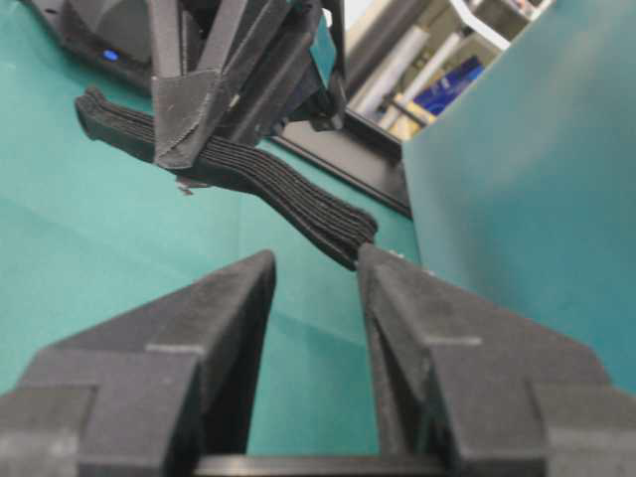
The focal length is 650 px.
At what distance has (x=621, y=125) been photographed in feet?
1.798

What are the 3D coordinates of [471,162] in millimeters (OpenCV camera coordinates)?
(176, -98, 731)

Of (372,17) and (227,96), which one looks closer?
(227,96)

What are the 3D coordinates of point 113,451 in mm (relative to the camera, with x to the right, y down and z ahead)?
(-24, 24, 76)

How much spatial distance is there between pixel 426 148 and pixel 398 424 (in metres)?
0.755

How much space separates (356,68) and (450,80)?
0.407 m

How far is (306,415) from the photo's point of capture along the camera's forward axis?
1.526ft

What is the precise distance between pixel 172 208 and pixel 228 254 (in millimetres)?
60

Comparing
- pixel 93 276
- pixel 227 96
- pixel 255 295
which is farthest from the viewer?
pixel 93 276

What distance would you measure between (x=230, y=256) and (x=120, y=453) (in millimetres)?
465

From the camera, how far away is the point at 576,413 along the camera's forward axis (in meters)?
0.070

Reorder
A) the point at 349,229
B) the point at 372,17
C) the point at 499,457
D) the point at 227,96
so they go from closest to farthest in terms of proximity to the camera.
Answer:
1. the point at 499,457
2. the point at 349,229
3. the point at 227,96
4. the point at 372,17

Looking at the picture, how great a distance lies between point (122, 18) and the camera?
59.6 centimetres

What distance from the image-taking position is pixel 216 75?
0.201 metres

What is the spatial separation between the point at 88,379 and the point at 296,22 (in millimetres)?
188

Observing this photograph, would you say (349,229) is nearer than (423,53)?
Yes

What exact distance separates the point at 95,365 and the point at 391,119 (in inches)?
106.01

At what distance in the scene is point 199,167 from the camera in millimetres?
198

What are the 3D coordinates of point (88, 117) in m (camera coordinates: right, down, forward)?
(-0.077, -0.044, 0.218)

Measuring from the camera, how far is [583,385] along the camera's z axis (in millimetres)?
74

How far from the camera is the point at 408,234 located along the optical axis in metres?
0.781

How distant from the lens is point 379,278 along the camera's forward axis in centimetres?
11.8

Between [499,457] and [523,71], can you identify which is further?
[523,71]
